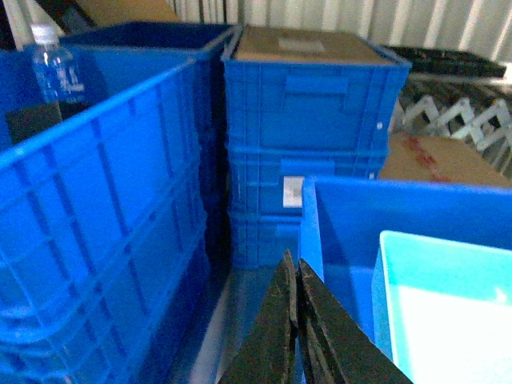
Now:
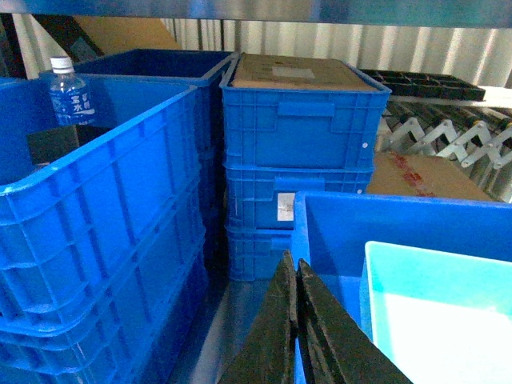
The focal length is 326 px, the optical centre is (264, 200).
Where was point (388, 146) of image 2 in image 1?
[400, 127]
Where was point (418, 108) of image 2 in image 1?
[432, 86]
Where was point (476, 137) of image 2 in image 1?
[494, 117]
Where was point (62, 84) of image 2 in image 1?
[45, 56]
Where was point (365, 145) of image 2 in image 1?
[379, 125]
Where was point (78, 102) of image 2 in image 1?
[65, 77]
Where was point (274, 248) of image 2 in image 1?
[279, 235]
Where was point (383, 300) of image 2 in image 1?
[398, 293]
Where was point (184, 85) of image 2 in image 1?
[181, 58]
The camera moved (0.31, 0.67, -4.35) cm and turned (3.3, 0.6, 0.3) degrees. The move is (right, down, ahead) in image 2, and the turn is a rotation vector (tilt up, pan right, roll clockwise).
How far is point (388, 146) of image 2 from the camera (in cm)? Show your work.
Same point in image 1: (400, 127)
Lens distortion: small
Corrected for the turn = (400, 127) rotated by (-3.3, -0.6, -0.3) degrees = (394, 146)
Parallax in x = 394 − 388 = 6 px, too small to triangulate
Depth ≈ 107.5 cm
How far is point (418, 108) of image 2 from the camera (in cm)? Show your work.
Same point in image 1: (432, 86)
Lens distortion: small
Corrected for the turn = (432, 86) rotated by (-3.3, -0.6, -0.3) degrees = (424, 106)
Parallax in x = 424 − 418 = 6 px, too small to triangulate
Depth ≈ 111.2 cm
